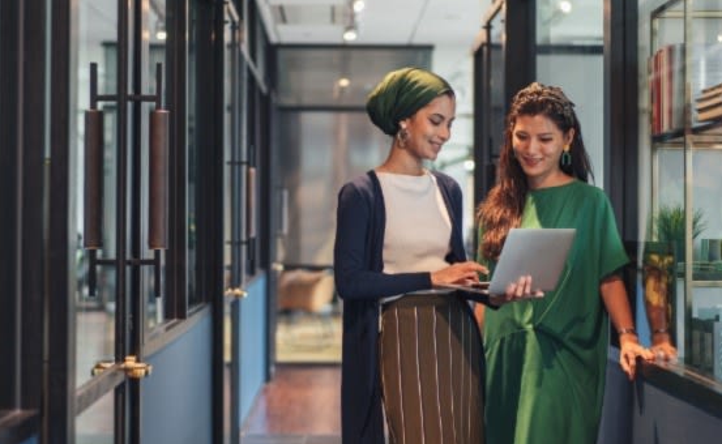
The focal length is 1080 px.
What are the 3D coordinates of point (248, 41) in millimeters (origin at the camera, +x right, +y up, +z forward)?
(-765, 1232, 7346)

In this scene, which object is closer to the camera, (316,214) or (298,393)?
(298,393)

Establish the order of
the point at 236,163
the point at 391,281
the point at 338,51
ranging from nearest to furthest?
the point at 391,281
the point at 236,163
the point at 338,51

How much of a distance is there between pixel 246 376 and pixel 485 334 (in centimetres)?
445

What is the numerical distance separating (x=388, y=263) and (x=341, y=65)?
7.67 m

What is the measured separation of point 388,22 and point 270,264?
2.26m

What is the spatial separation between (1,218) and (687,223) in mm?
1605

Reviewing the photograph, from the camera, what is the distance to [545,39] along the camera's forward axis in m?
4.21

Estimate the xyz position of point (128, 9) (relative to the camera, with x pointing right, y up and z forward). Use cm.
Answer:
(-59, 54, 273)

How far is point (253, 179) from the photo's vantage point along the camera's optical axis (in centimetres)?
646

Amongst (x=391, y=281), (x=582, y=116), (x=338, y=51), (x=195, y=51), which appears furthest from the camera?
(x=338, y=51)

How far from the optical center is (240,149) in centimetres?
613

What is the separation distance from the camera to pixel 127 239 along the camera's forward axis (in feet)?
8.78

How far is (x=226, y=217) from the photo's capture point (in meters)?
5.13

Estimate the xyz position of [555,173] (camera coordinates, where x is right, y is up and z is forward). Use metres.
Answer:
(0.52, 0.13, 2.88)

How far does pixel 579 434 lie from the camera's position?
2745 millimetres

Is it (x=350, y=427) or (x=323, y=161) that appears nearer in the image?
(x=350, y=427)

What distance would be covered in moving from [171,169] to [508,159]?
1307 millimetres

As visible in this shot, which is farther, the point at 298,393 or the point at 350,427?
the point at 298,393

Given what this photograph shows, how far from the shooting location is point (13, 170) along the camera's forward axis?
1888mm

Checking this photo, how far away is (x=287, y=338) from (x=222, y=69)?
6613mm

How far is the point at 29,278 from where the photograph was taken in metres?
1.92

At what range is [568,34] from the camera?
12.7ft
